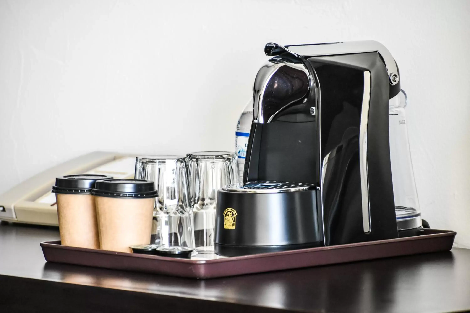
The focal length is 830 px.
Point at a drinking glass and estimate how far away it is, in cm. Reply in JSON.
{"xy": [207, 189], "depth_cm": 114.8}
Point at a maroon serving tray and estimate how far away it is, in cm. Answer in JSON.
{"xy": [252, 260], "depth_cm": 98.7}
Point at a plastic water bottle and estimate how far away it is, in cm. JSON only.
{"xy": [243, 136], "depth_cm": 123.7}
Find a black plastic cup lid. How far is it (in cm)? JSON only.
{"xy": [125, 188], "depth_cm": 102.0}
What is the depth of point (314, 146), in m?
1.072
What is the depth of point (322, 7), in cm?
131.0
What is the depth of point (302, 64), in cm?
106.8
